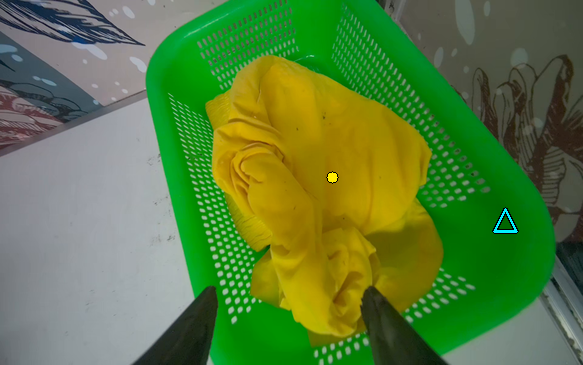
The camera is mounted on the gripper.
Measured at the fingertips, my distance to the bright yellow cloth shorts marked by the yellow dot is 15.5 centimeters.
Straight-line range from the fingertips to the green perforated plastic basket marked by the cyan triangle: 17.5 centimeters.
